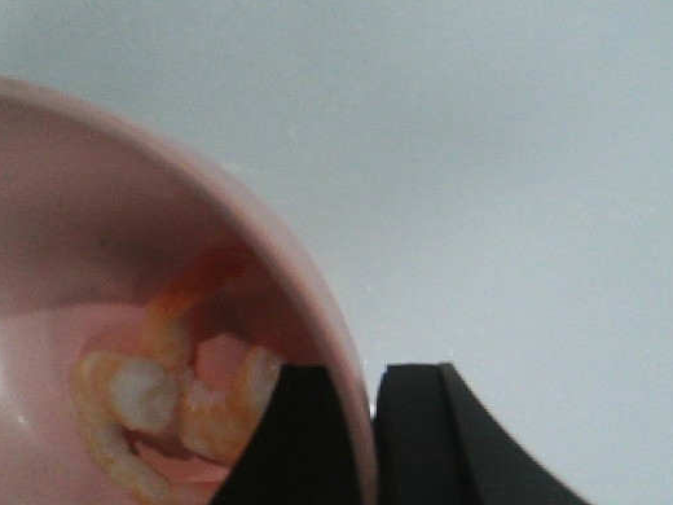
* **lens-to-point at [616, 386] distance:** 22.6 cm
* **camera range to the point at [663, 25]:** 21.1 cm
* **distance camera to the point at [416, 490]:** 8.2 cm
